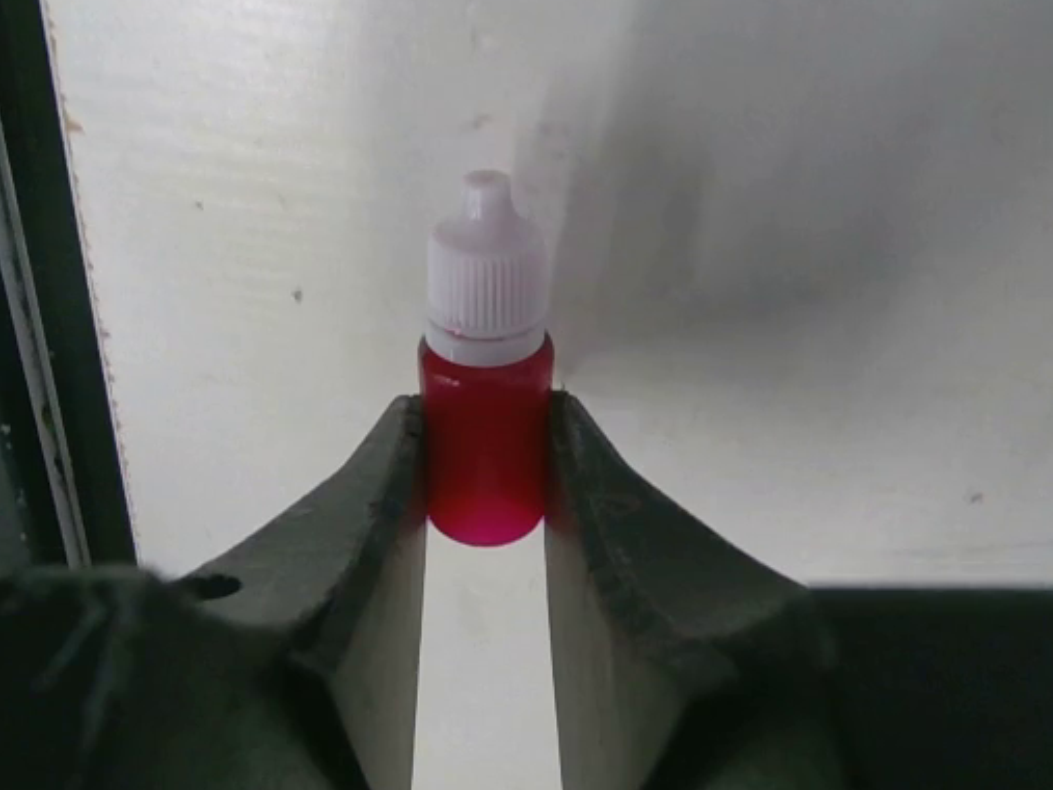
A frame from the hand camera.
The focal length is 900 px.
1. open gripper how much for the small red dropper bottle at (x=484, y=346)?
About 19 millimetres
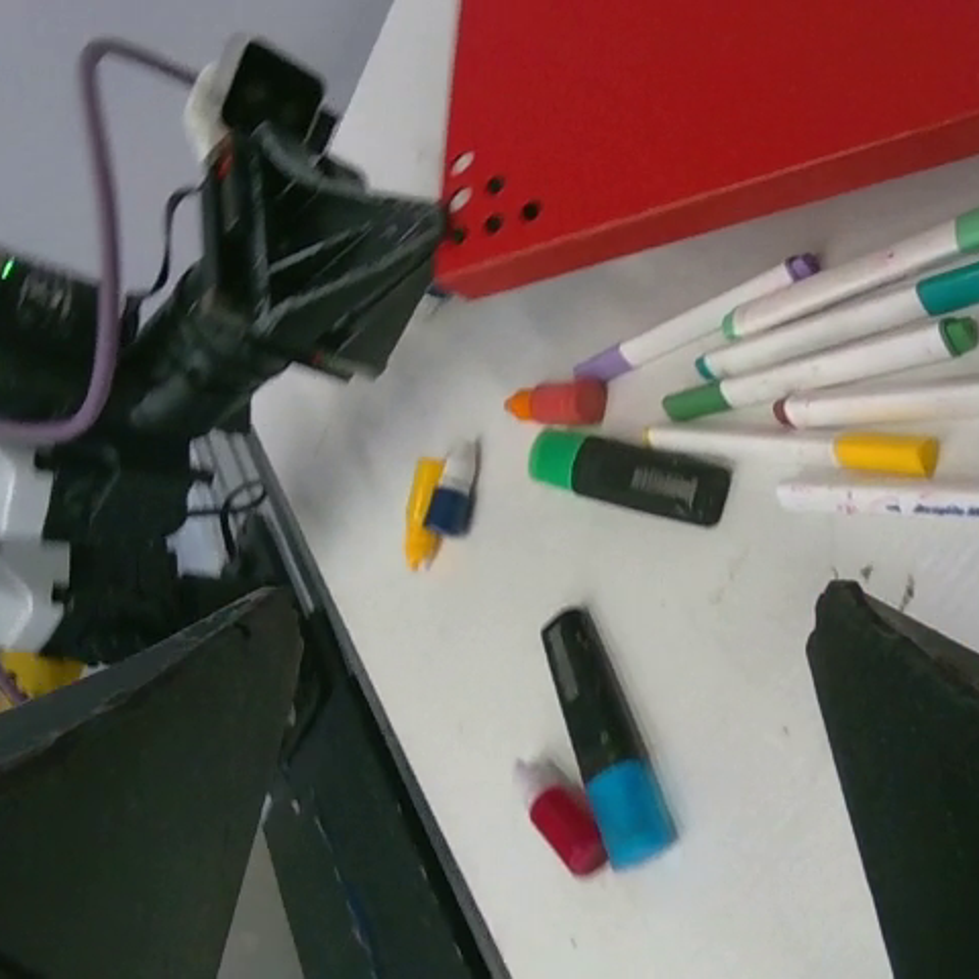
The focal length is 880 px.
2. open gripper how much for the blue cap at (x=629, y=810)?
About 25 millimetres
